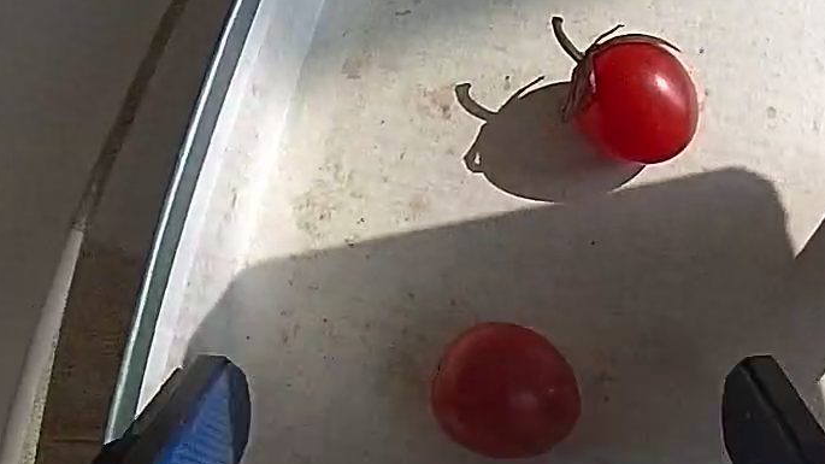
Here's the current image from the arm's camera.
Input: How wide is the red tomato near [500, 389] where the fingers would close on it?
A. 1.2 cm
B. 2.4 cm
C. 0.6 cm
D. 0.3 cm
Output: B.
